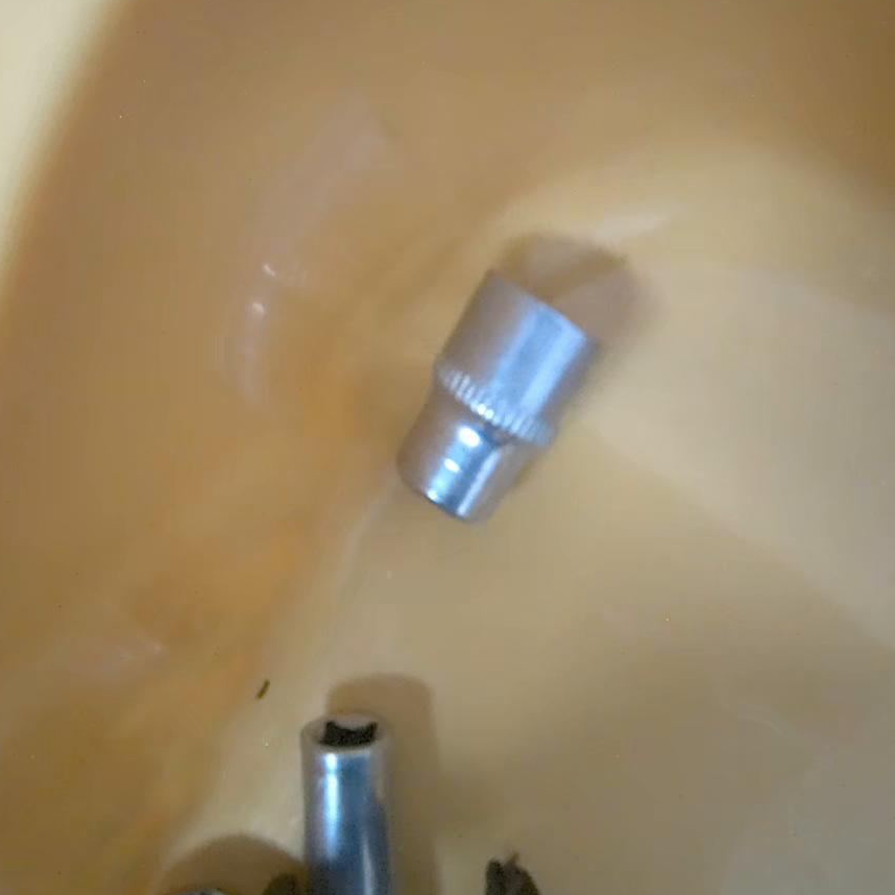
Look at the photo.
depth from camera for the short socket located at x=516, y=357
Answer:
Measured from the camera, the short socket located at x=516, y=357 is 74 mm away.
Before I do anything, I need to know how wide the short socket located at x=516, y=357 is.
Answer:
The short socket located at x=516, y=357 measures 15 mm across.
